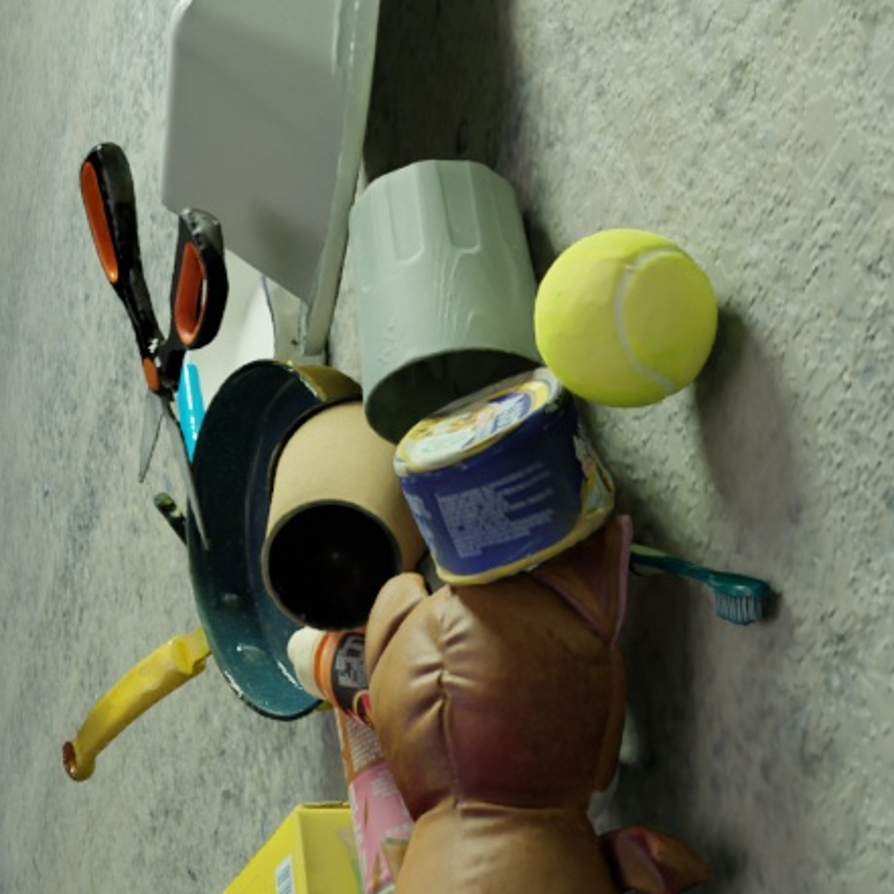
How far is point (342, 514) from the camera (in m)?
0.806
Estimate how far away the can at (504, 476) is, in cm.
71.5
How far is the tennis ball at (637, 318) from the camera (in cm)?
67.3
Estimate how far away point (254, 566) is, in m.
1.028
